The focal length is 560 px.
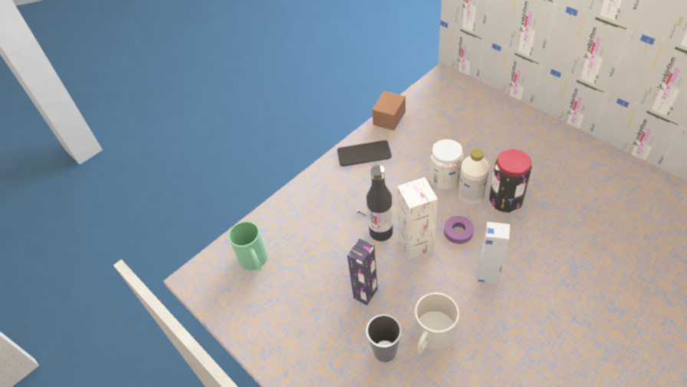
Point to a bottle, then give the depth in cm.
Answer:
(379, 206), 127.2 cm

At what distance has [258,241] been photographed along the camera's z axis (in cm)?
130.2

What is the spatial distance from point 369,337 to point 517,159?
0.548 meters

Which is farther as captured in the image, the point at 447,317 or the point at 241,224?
the point at 241,224

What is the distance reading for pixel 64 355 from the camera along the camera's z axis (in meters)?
1.968

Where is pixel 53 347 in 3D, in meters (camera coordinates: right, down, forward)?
(-1.038, 0.550, 1.991)

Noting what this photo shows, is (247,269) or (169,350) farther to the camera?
(169,350)

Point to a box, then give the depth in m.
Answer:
(493, 252), 1.182 m

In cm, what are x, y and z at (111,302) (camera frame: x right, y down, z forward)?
(-87.1, 40.7, 208.9)

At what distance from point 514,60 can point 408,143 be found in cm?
38.0

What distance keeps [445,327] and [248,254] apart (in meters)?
0.477

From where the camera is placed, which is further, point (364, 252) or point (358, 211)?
point (358, 211)

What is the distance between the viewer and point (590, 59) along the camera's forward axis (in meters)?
1.400

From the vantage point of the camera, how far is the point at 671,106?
1.321 metres

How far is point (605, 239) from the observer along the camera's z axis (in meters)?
1.325

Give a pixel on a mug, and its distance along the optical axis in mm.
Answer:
(251, 251), 1285 mm

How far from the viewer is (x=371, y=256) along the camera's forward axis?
45.81 inches

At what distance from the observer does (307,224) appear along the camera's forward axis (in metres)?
1.431

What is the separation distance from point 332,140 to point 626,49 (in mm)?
1417

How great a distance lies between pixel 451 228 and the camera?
1361mm
